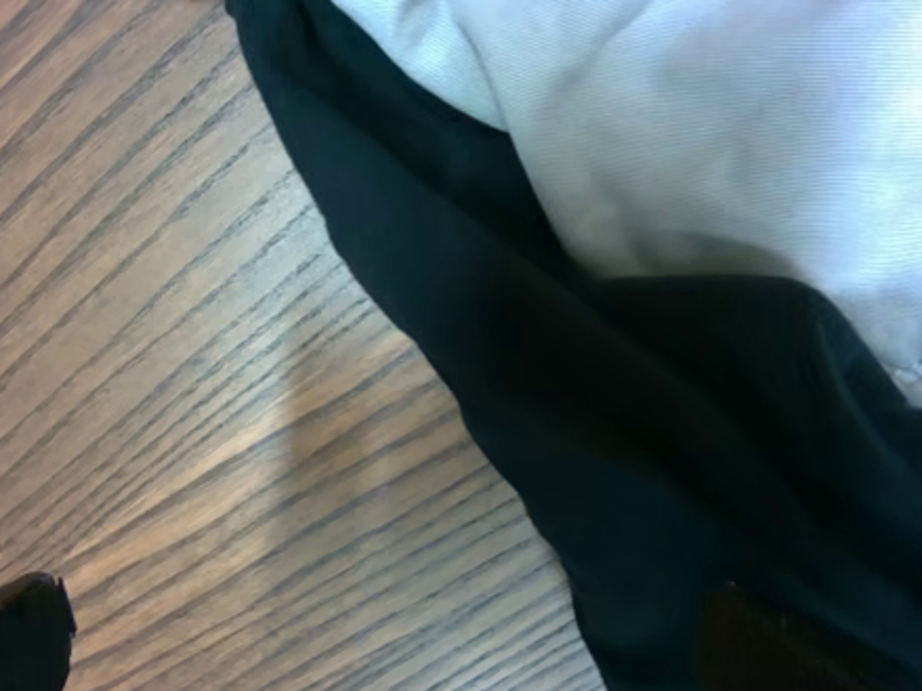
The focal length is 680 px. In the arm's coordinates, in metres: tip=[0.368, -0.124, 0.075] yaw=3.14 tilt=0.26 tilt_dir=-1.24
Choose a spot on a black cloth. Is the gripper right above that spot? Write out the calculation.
Black cloth: pixel (614, 435)
Going straight down, the gripper lands at: (412, 440)
Gap right in the image ~ 0.039 m
Gap up in the image ~ 0.016 m
Image right, in the arm's axes = (cos(yaw), sin(yaw)) = (cos(3.14), sin(3.14)) = (-1.000, 0.002)
Image up, in the arm's axes = (-sin(yaw), cos(yaw)) = (-0.002, -1.000)
Move = gap right * image right + gap up * image up = 0.039 * (-1.000, 0.002) + 0.016 * (-0.002, -1.000) = (-0.039, -0.016) m
Target = tip + move = (0.368, -0.124) + (-0.039, -0.016) = (0.329, -0.140) m
Length of the move = sqrt((-0.039)**2 + (-0.016)**2) = 0.042 m
Lined up (within 0.02 m)? 0.042 >= 0.02, so no
